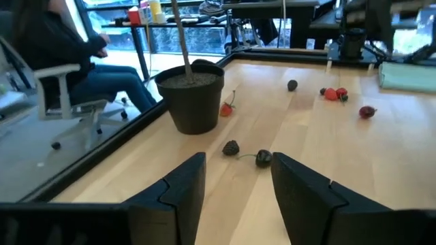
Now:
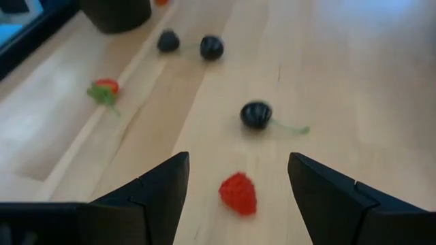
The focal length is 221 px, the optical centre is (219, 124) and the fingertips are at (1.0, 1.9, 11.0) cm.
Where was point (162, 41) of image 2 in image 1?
[226, 147]
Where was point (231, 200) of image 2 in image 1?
out of view
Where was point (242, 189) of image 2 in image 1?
out of view
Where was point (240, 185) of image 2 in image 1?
out of view
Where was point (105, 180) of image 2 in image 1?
out of view
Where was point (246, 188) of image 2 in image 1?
out of view
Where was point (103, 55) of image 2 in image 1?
[181, 149]
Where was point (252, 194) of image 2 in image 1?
out of view
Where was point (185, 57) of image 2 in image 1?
[243, 161]
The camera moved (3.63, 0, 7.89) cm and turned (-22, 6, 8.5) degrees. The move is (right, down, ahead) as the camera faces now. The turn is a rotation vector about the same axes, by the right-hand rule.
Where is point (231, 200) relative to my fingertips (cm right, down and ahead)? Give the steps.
Match in image 1: out of view, so can't triangulate
Estimated depth ≈ 14.2 cm
Right of the camera = (x − centre x) × depth ÷ focal length = (231 − 219) × 14.2 ÷ 221 = 0.8 cm
Down from the camera = (y − centre y) × depth ÷ focal length = (200 − 124) × 14.2 ÷ 221 = 4.9 cm
Offset = (right, down, depth) − fingertips = (0.8, 4.9, 14.2) − (1.0, 1.9, 11.0) = (-0.2, 3.0, 3.2) cm
If I closed now, would that point be between the fingertips? no
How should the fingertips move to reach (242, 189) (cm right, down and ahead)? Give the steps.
Match in image 1: out of view, so can't triangulate
Estimated depth ≈ 14.1 cm
Right of the camera = (x − centre x) × depth ÷ focal length = (242 − 219) × 14.1 ÷ 221 = 1.5 cm
Down from the camera = (y − centre y) × depth ÷ focal length = (189 − 124) × 14.1 ÷ 221 = 4.1 cm
Offset = (right, down, depth) − fingertips = (1.5, 4.1, 14.1) − (1.0, 1.9, 11.0) = (0.5, 2.2, 3.1) cm
If I closed now, would that point be between the fingertips? no
